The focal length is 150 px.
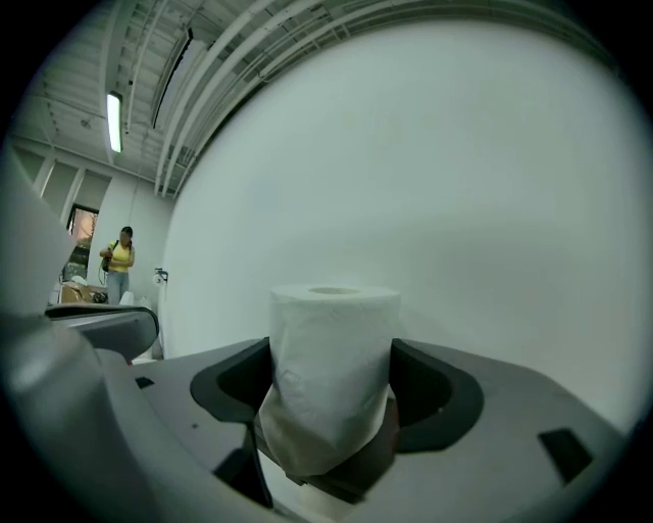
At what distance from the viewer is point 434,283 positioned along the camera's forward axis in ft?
0.435

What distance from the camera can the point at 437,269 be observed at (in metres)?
0.133

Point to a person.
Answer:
[120, 260]

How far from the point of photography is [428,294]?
0.134m

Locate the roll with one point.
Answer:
(333, 373)
